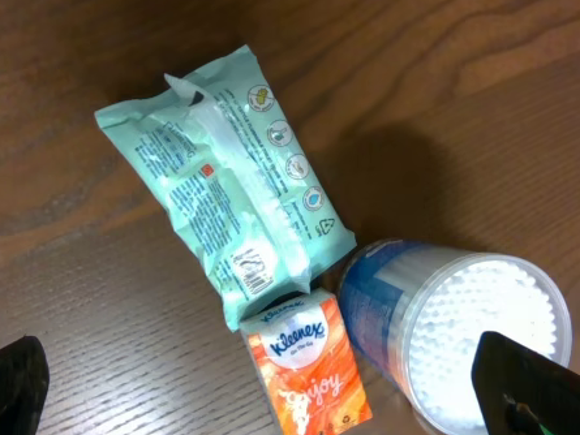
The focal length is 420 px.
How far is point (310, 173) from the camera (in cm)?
21.3
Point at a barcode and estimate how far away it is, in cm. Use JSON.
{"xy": [249, 265], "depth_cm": 21.8}
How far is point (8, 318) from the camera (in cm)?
21.5
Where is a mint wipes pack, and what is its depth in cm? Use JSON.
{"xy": [202, 137], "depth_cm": 20.1}
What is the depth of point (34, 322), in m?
0.217
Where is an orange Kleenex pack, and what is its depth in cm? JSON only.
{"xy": [296, 332], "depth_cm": 21.5}
